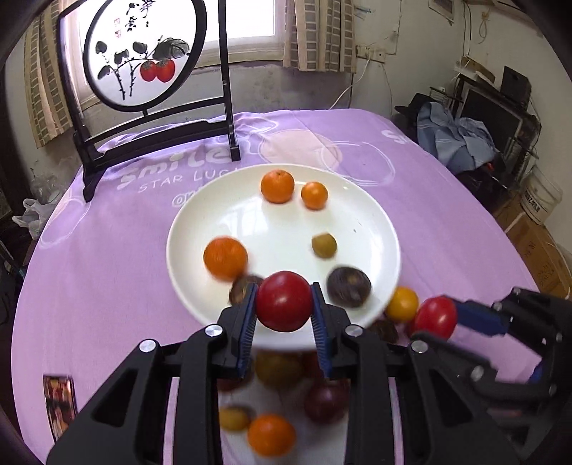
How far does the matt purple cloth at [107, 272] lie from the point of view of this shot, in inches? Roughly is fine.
9 in.
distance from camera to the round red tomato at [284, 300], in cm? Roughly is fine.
10 cm.
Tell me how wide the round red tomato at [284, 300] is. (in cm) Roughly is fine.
3 cm.
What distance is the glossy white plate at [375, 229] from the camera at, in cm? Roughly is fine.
25 cm.
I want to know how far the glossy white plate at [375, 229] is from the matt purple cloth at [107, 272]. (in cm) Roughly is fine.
35 cm.
